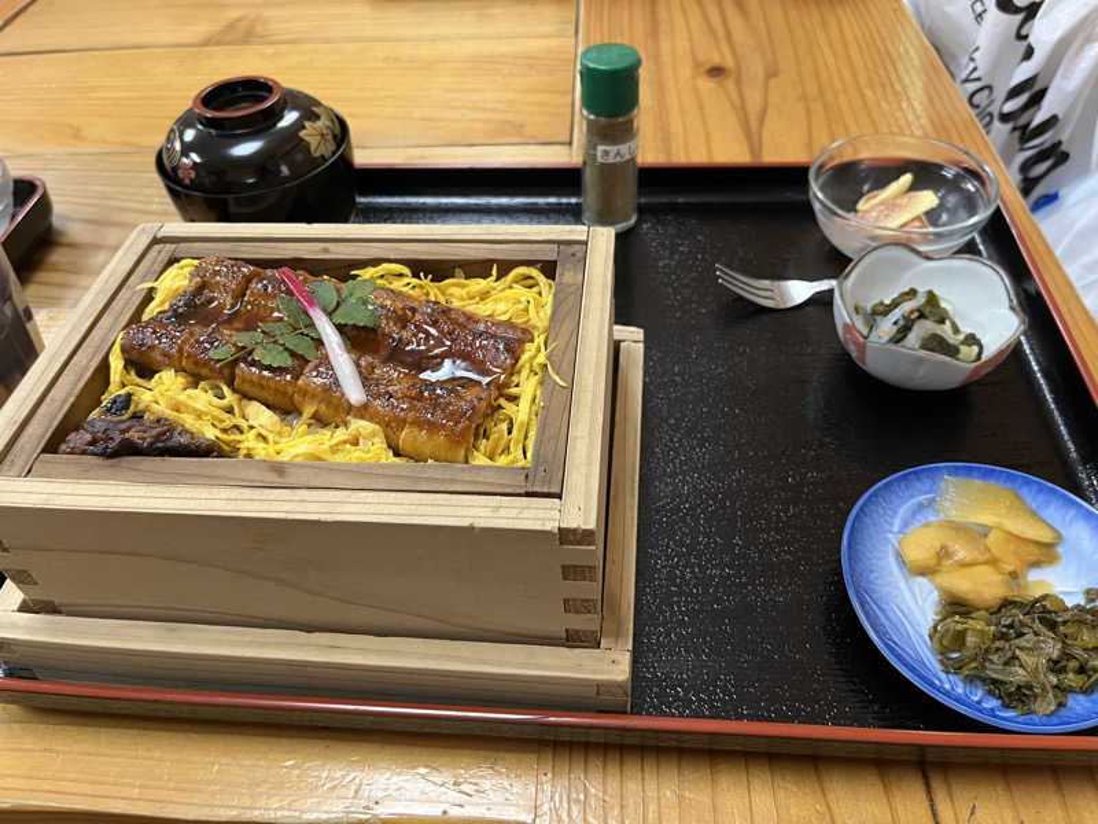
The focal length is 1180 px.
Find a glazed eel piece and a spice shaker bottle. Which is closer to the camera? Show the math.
Glazed eel piece: at (391, 357), depth ≈ 45.5 cm
Spice shaker bottle: at (610, 133), depth ≈ 58.9 cm
Compare the depths: 45.5 < 58.9
Closer: glazed eel piece
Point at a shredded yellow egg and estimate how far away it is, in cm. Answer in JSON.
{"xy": [354, 437], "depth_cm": 43.4}
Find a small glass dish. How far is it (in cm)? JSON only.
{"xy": [884, 168], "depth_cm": 64.4}
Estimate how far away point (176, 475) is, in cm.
41.5
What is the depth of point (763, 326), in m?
0.572
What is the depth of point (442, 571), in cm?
41.4
